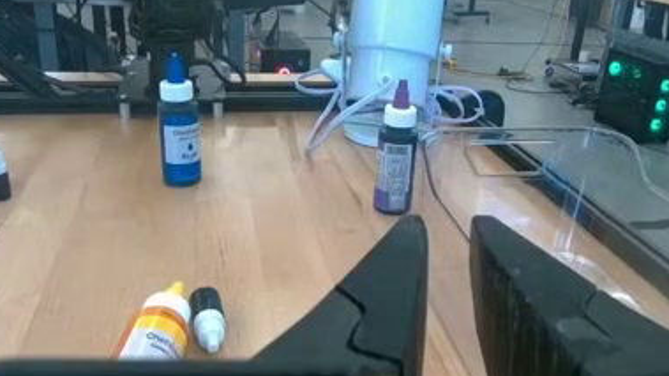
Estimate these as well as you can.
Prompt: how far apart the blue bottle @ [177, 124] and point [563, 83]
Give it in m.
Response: 4.149 m

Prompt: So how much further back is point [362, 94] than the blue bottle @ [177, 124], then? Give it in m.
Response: 0.121 m

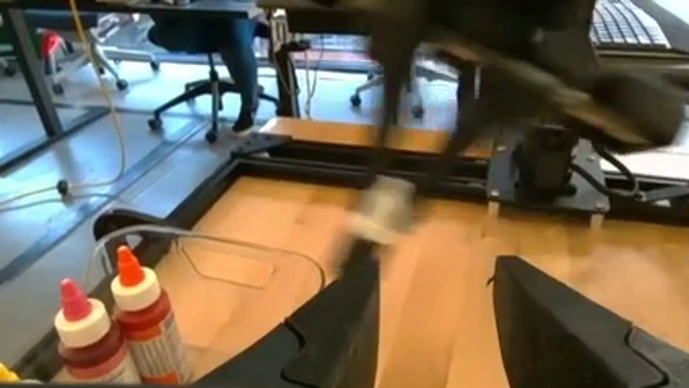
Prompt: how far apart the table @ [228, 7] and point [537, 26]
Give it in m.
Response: 1.584 m

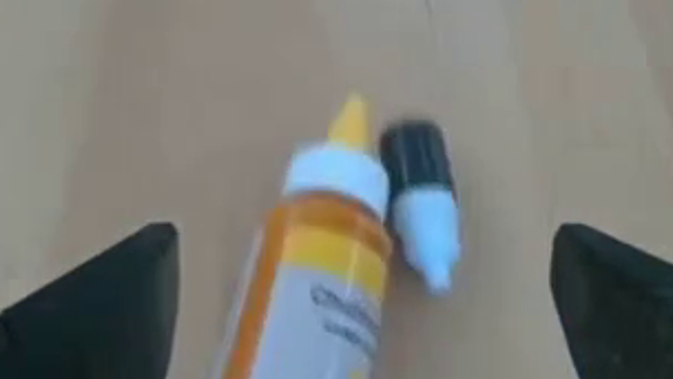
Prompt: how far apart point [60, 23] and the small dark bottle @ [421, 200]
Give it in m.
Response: 0.143 m

